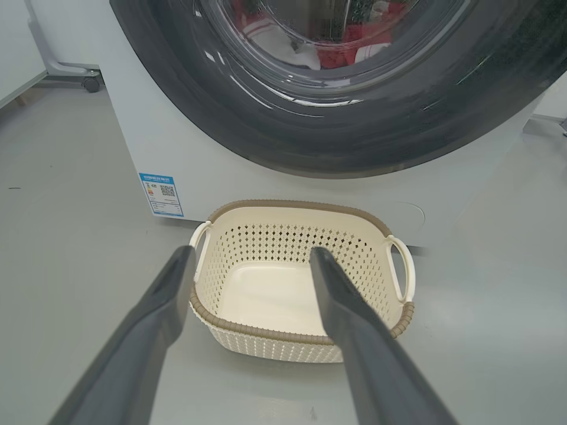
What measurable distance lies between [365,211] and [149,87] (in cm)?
37.6

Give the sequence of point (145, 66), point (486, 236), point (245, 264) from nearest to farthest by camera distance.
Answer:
1. point (145, 66)
2. point (245, 264)
3. point (486, 236)

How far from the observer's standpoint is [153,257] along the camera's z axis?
1.827 ft

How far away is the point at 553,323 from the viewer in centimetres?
53.5

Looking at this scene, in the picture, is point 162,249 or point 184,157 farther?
point 162,249

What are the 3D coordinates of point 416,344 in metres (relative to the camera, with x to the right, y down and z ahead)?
(0.220, 0.220, 0.482)

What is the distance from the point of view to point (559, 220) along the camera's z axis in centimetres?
75.1

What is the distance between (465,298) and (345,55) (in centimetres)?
48.1

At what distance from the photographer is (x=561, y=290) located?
59.3 cm

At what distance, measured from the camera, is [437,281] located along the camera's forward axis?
1.901 feet

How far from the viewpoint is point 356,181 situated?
0.49 metres

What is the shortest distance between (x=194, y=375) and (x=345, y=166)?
0.38 m

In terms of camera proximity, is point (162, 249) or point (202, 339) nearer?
point (202, 339)

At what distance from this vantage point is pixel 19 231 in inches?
22.44

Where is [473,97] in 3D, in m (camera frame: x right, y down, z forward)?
(0.212, -0.128, 0.339)

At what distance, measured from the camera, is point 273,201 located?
0.49 meters

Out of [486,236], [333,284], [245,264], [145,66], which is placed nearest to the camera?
[333,284]

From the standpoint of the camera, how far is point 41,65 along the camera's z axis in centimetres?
94.1

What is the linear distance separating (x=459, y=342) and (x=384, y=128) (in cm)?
38.4

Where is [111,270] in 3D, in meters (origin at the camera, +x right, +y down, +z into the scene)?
(-0.333, 0.112, 0.526)

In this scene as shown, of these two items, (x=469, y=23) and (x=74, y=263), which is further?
(x=74, y=263)

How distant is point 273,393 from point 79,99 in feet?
3.95

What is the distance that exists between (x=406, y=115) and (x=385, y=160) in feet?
0.20
